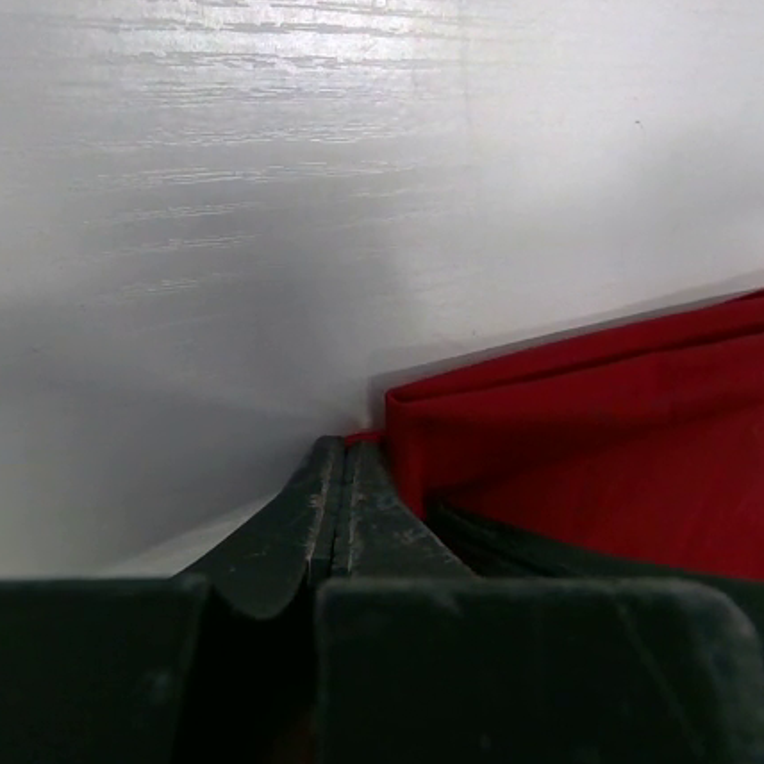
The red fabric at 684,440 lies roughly 11.2 cm from the fingertips.
